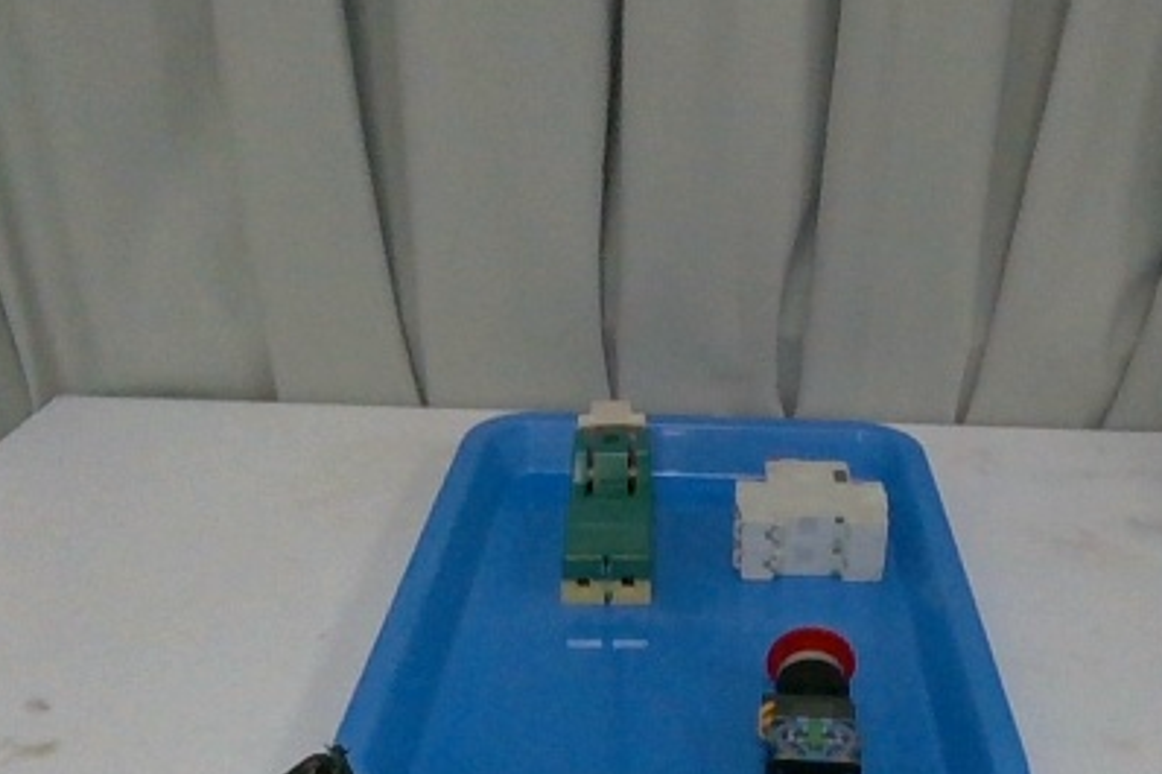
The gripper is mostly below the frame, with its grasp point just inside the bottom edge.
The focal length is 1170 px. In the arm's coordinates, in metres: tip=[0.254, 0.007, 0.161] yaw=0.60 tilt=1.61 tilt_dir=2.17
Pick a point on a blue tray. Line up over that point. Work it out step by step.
Blue tray: at (477, 711)
Where the gripper would land: below the image
Gap right in the image ≈ -0.100 m
Gap up in the image ≈ 0.323 m
Image right, in the arm's axes = (cos(yaw), sin(yaw)) = (cos(0.60), sin(0.60)) = (0.825, 0.565)
Image up, in the arm's axes = (-sin(yaw), cos(yaw)) = (-0.565, 0.825)
Move = gap right × image right + gap up × image up = -0.100 × (0.825, 0.565) + 0.323 × (-0.565, 0.825) = (-0.265, 0.210) m
Goal = tip + move = (0.254, 0.007) + (-0.265, 0.210) = (-0.011, 0.217) m
Distance to move = √((-0.265)² + 0.210²) = 0.338 m
Already lined up (within 0.02 m)? 0.338 ≥ 0.02, so no
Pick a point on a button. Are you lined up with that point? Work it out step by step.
Button: at (813, 722)
Where the gripper would land: below the image
Gap right in the image ≈ 0.038 m
Gap up in the image ≈ 0.283 m
Image right, in the arm's axes = (cos(yaw), sin(yaw)) = (cos(0.60), sin(0.60)) = (0.825, 0.565)
Image up, in the arm's axes = (-sin(yaw), cos(yaw)) = (-0.565, 0.825)
Move = gap right × image right + gap up × image up = 0.038 × (0.825, 0.565) + 0.283 × (-0.565, 0.825) = (-0.129, 0.255) m
Goal = tip + move = (0.254, 0.007) + (-0.129, 0.255) = (0.125, 0.262) m
Distance to move = √((-0.129)² + 0.255²) = 0.286 m
Lined up (within 0.02 m)? 0.286 ≥ 0.02, so no
